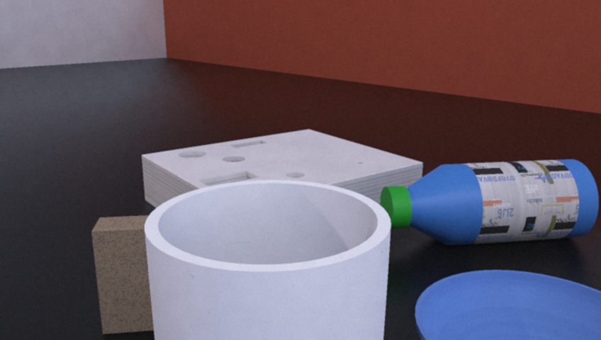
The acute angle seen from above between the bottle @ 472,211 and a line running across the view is 9 degrees.
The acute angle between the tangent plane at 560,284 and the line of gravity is 11 degrees.
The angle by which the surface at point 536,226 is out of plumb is 18 degrees.
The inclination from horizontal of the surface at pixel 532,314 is 37 degrees.
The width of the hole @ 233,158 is 1.9 cm.
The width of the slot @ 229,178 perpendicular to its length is 2.0 cm.
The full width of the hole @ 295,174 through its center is 1.4 cm.
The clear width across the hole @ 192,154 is 2.4 cm.
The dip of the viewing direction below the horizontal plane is 17 degrees.
